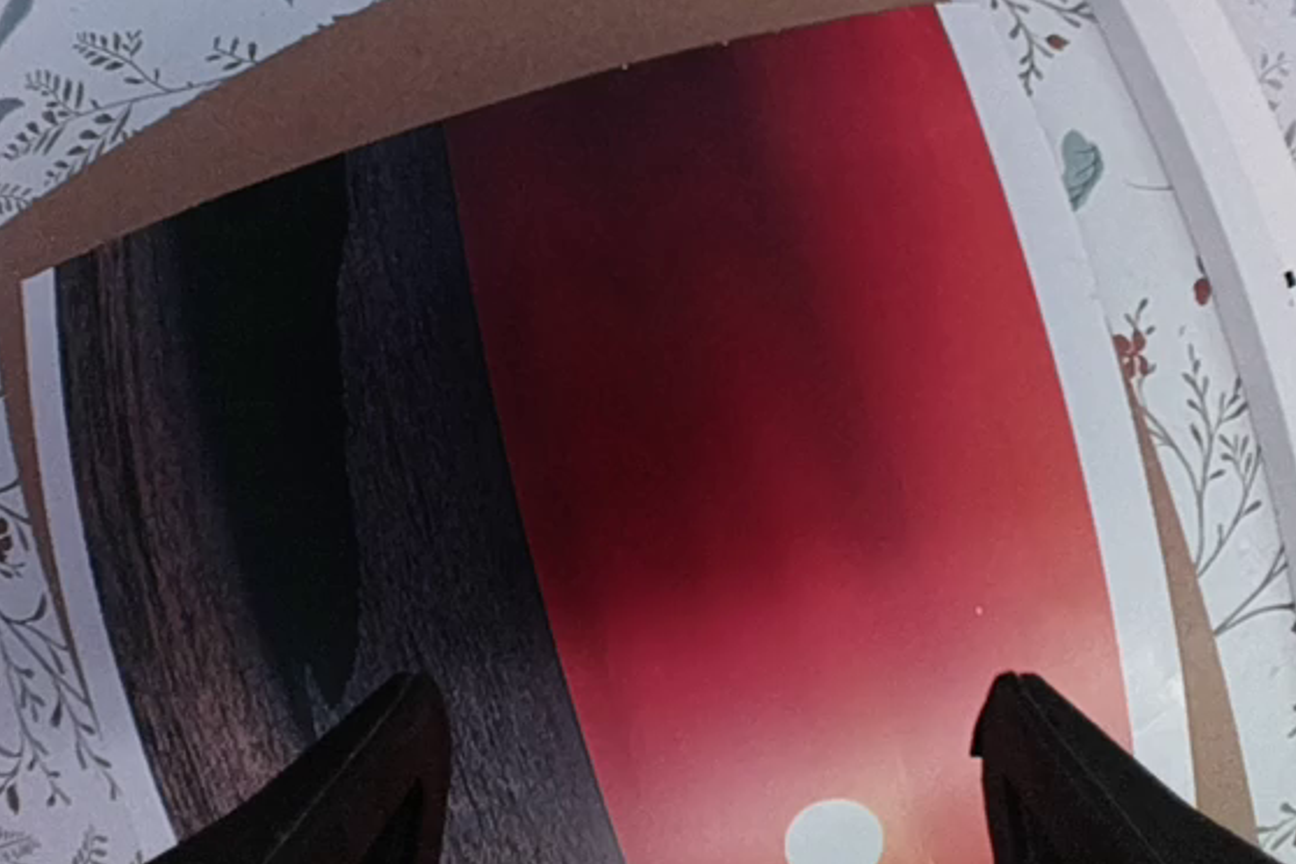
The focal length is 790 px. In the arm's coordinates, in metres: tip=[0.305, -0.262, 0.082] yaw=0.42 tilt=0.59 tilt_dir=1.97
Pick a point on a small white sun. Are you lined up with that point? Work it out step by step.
Small white sun: pixel (837, 837)
Spot straight below the gripper: (711, 603)
Offset right in the image ~ 0.030 m
Offset up in the image ~ -0.062 m
Image right, in the arm's axes = (cos(yaw), sin(yaw)) = (cos(0.42), sin(0.42)) = (0.913, 0.408)
Image up, in the arm's axes = (-sin(yaw), cos(yaw)) = (-0.408, 0.913)
Move = offset right * image right + offset up * image up = 0.030 * (0.913, 0.408) + (-0.062) * (-0.408, 0.913) = (0.053, -0.044) m
New position = tip + move = (0.305, -0.262) + (0.053, -0.044) = (0.358, -0.306) m
Length of the move = sqrt(0.053**2 + (-0.044)**2) = 0.069 m
Lined up (within 0.02 m)? 0.069 >= 0.02, so no
